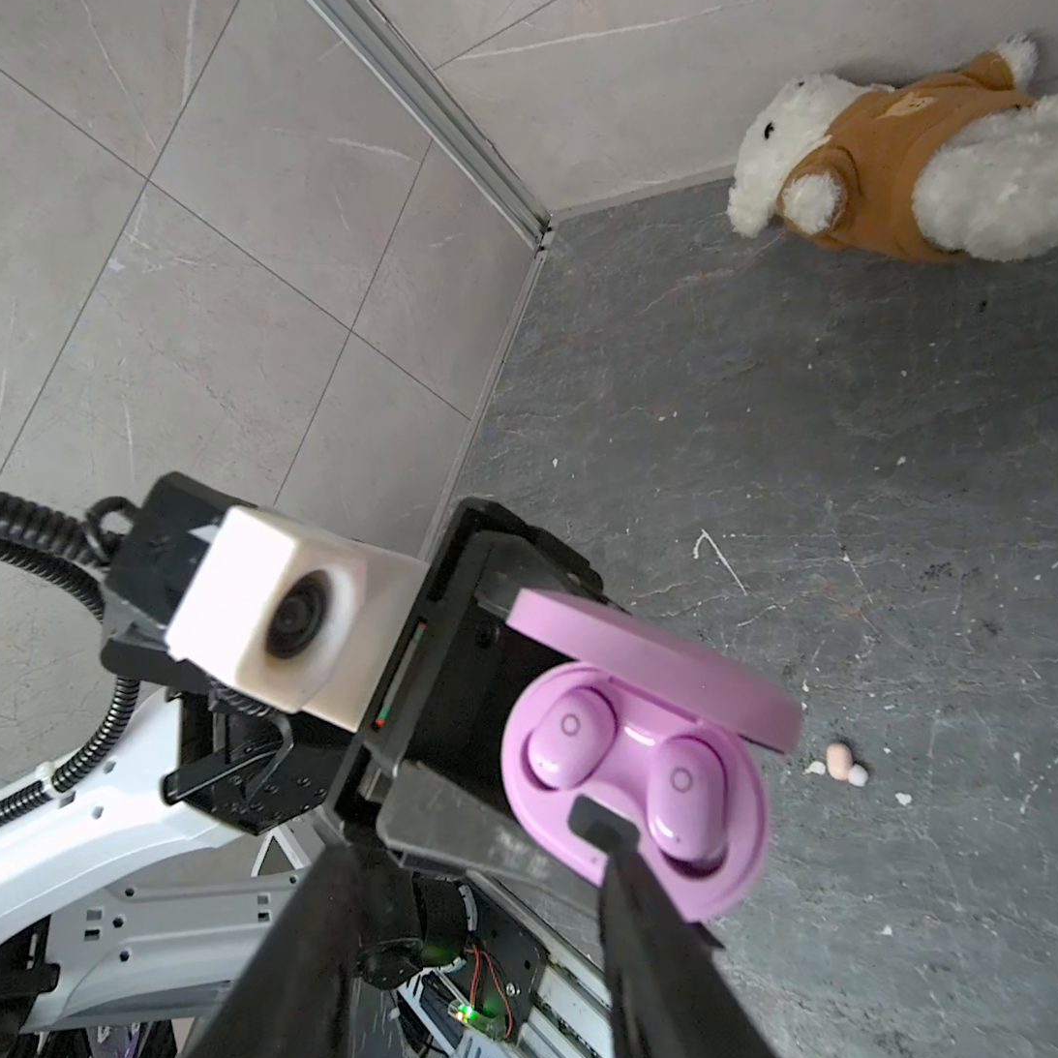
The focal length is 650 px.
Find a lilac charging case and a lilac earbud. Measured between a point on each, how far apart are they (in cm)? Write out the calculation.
Lilac charging case: pixel (672, 686), depth ~ 11.7 cm
Lilac earbud: pixel (575, 731), depth ~ 14.2 cm
Offset across the image ~ 2.1 cm
Depth offset = 14.2 - 11.7 = 2.5 cm
Total distance = sqrt(offset across the image**2 + depth offset**2) = sqrt(2.1**2 + 2.5**2) = 3.3 cm
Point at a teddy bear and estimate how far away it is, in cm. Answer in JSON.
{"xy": [950, 166], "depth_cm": 42.5}
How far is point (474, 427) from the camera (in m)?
0.93
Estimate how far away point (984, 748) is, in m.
0.39
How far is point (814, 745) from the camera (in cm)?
44.9
